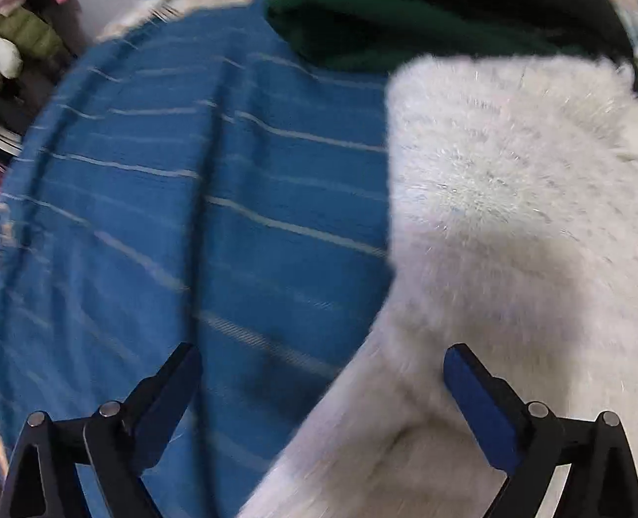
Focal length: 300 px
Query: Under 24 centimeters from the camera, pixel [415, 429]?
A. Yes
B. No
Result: A. Yes
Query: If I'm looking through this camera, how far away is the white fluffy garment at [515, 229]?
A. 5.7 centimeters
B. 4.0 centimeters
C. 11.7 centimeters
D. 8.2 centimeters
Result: C. 11.7 centimeters
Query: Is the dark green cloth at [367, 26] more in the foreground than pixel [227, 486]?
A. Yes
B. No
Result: B. No
